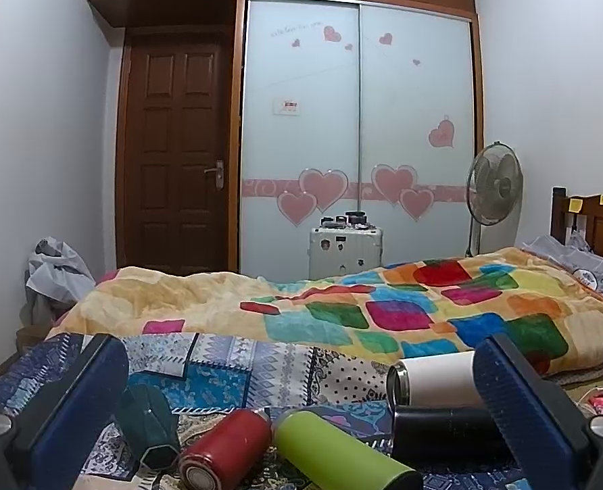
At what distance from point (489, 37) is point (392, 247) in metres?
1.485

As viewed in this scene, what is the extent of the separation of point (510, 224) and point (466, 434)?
2.072 m

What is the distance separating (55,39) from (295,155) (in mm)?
1556

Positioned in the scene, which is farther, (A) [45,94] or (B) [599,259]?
(A) [45,94]

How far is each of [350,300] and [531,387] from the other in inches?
39.85

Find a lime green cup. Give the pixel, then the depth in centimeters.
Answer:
(344, 459), 34.9 centimeters

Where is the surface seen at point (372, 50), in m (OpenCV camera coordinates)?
(0.436, -1.177, 2.302)

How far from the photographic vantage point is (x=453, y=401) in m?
0.485

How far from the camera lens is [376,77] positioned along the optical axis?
233.2 cm

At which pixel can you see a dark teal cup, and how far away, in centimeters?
(149, 422), 40.1 centimeters

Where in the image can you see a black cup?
[447, 435]

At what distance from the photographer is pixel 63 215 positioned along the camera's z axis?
7.034 feet

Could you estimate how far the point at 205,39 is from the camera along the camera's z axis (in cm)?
276.2

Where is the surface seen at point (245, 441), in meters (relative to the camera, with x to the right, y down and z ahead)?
(-0.057, 0.202, 0.391)

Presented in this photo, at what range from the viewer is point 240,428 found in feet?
1.324

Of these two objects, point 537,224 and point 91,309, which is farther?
point 537,224

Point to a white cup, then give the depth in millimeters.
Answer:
(432, 378), 492 millimeters

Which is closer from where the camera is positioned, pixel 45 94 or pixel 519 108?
pixel 45 94

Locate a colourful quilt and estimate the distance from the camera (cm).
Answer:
[368,311], 103.6 cm

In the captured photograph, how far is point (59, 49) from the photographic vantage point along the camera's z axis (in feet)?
6.083

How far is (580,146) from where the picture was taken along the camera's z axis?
1.534 m

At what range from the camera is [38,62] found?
64.66 inches

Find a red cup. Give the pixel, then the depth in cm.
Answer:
[226,451], 36.4 cm
